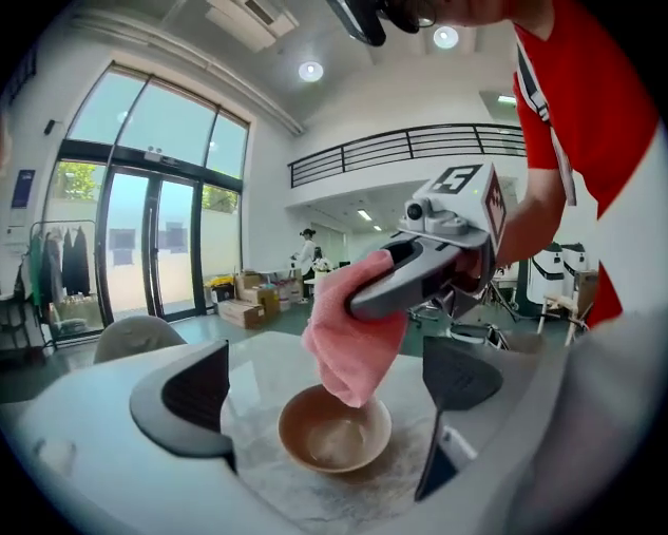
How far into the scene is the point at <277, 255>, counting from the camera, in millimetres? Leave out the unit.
3718
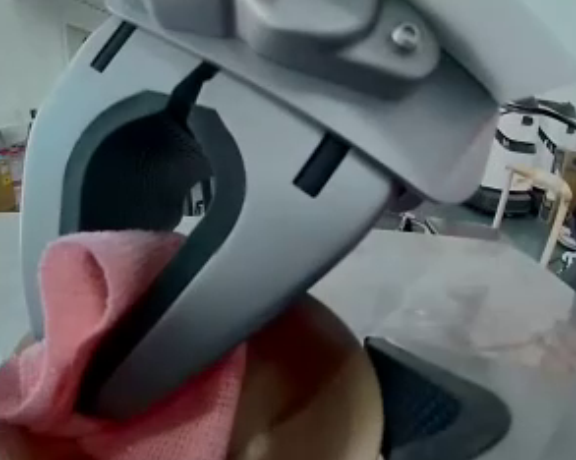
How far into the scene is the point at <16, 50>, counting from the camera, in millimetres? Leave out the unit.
2096
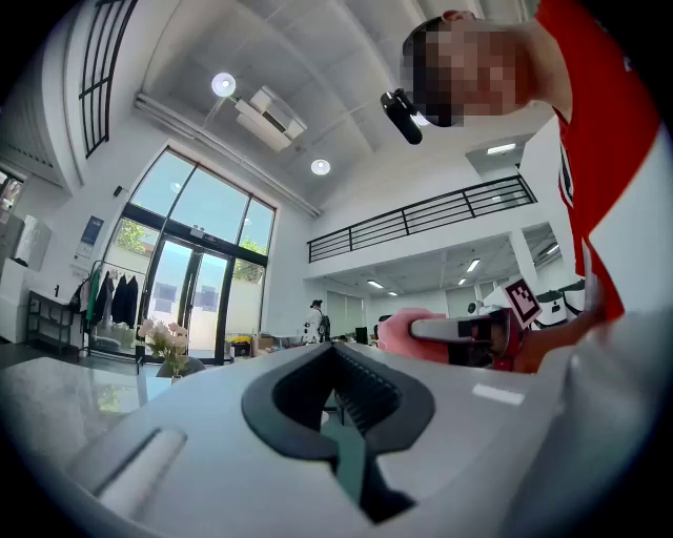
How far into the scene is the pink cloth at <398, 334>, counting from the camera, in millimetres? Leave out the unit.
181
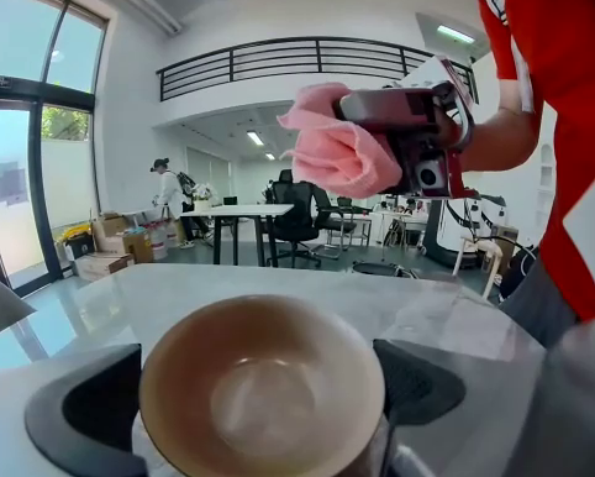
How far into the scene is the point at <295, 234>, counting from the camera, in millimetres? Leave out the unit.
2010
